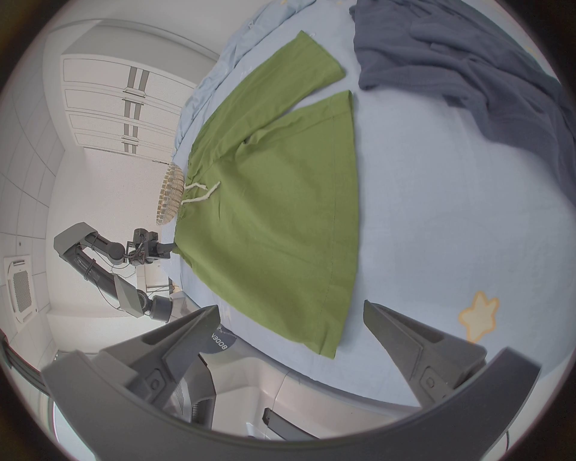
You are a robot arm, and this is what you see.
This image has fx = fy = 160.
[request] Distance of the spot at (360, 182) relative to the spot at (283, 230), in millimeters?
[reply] ~93 mm
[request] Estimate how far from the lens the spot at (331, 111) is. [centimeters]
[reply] Approximately 14.3 cm.
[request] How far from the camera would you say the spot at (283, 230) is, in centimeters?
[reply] Estimated at 17.2 cm.
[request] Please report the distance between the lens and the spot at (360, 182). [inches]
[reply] It's about 4.8 in away.
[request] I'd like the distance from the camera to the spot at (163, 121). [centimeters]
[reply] Looks like 116.2 cm.
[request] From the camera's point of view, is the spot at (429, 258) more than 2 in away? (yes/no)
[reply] Yes
